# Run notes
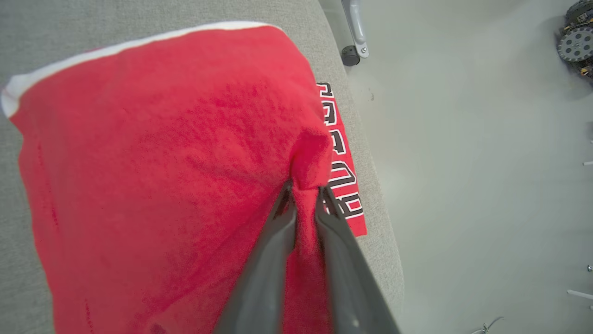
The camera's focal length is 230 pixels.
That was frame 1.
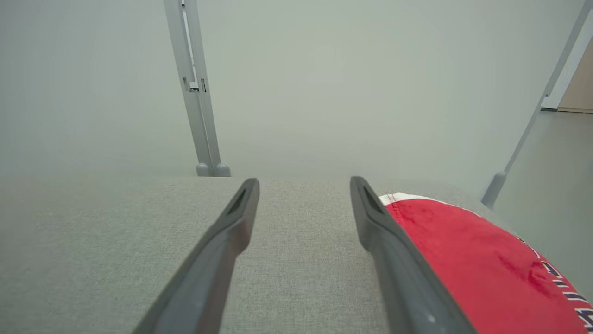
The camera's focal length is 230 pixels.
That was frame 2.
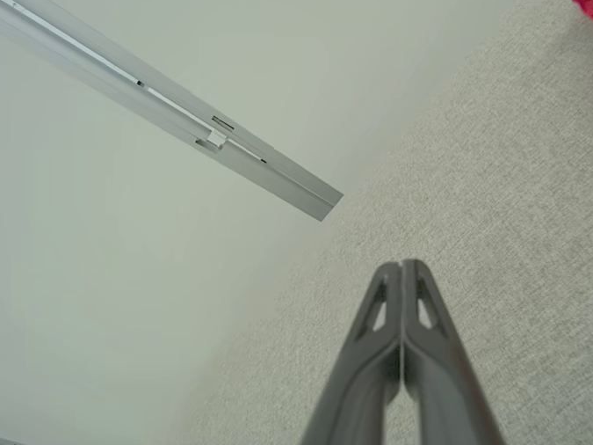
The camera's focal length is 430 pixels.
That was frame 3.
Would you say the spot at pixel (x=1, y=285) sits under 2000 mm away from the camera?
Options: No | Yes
Yes
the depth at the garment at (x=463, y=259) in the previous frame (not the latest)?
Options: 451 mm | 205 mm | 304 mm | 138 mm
205 mm
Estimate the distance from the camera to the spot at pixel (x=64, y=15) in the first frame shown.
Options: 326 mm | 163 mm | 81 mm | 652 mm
163 mm
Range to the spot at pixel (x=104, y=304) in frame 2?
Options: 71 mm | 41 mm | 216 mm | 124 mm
216 mm
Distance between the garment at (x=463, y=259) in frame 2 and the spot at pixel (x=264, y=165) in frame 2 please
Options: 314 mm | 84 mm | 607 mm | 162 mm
607 mm
